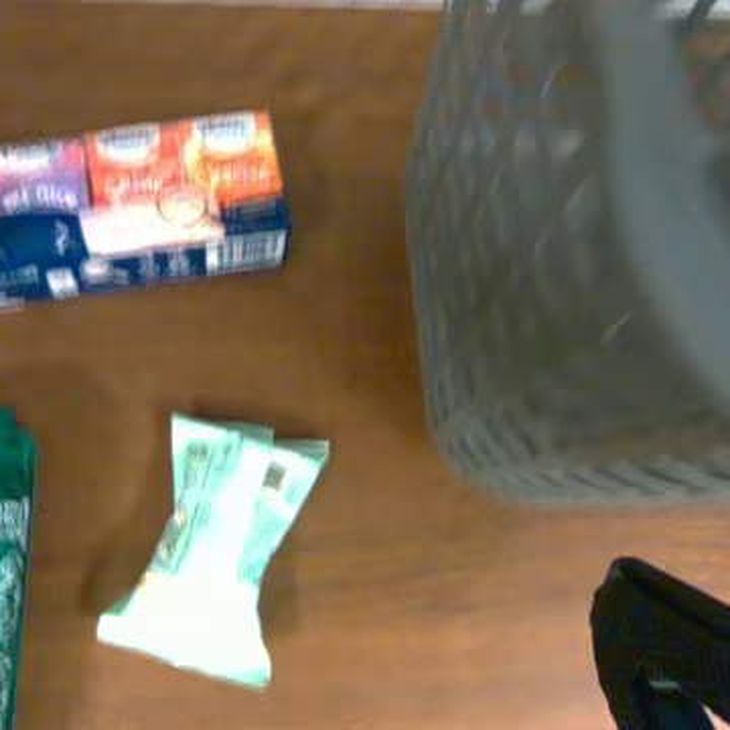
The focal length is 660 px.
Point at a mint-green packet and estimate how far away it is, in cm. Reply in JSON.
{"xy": [183, 619], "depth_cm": 31.2}
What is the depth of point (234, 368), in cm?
38.5
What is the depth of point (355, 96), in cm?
45.1
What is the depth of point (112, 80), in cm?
44.2
